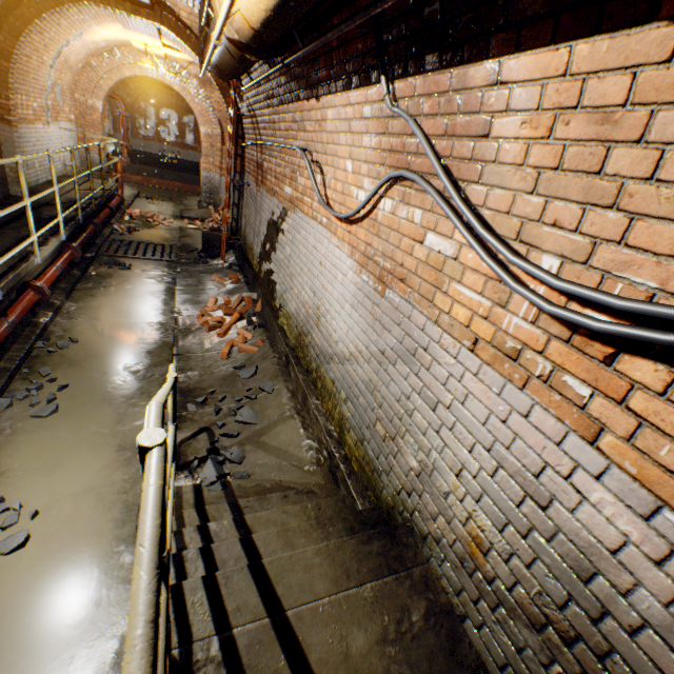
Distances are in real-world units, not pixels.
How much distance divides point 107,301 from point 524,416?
6714 mm

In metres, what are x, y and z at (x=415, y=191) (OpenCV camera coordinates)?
(0.47, -0.88, 2.03)

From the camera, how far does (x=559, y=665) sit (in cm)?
131

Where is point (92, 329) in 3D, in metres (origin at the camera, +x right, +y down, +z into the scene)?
(-3.73, -0.12, 5.14)

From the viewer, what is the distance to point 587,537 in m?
1.22

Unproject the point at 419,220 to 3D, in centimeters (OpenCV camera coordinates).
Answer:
(50, -70, 202)

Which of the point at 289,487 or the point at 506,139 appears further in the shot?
the point at 289,487

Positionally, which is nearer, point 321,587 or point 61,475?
point 321,587

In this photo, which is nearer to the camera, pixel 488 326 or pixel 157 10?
pixel 488 326

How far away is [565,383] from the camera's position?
127cm

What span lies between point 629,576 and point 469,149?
5.84 ft

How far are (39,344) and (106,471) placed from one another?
251 centimetres

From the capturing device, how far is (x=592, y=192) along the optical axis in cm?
114

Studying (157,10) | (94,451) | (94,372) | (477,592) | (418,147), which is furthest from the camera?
(157,10)

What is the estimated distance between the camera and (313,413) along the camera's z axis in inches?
138

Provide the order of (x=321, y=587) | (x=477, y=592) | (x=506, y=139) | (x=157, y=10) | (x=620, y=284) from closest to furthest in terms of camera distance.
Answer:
(x=620, y=284) → (x=506, y=139) → (x=477, y=592) → (x=321, y=587) → (x=157, y=10)

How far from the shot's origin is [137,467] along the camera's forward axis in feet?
10.7

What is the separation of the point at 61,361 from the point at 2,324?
71 cm

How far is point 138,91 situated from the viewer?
21562 mm

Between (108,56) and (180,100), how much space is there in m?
15.3

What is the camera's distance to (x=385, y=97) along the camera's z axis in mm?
2037

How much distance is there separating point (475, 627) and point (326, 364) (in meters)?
2.26

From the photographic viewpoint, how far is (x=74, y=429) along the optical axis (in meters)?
3.50
